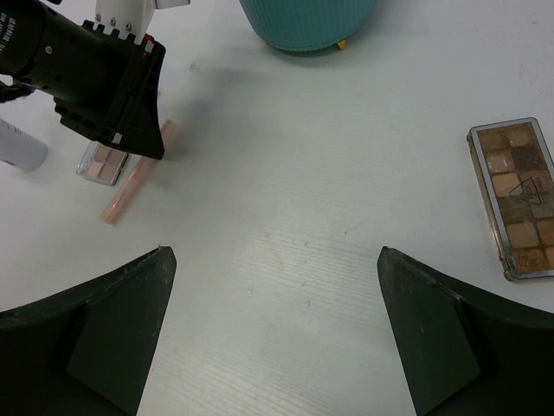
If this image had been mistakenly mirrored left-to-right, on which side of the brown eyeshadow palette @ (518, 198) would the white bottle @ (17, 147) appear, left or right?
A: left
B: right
B: right
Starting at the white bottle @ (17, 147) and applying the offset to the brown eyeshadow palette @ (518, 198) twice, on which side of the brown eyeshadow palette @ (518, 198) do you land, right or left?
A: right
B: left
A: right
